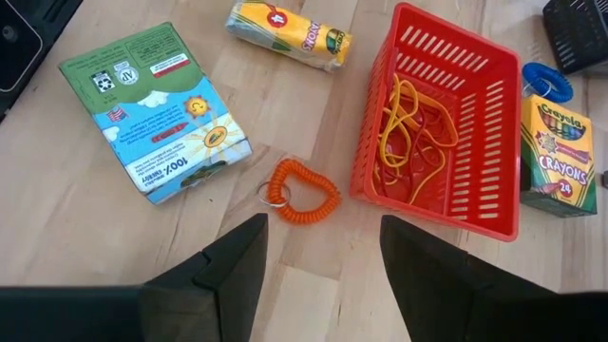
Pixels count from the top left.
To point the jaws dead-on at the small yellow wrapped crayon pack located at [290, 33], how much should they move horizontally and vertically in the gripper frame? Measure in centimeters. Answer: 1.9 left, then 7.2 up
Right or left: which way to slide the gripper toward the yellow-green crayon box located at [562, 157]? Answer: right
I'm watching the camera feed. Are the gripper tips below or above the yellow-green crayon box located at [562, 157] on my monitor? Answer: below
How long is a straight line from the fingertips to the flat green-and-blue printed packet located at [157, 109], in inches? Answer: 5.6
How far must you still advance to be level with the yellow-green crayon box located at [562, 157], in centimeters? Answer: 16.6
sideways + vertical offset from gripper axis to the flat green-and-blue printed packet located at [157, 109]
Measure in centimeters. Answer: 10.0 left, then 2.5 up
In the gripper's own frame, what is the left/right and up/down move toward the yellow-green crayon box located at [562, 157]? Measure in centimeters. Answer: 22.4 right, then 2.7 down
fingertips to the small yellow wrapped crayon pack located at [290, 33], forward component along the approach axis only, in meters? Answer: 0.159
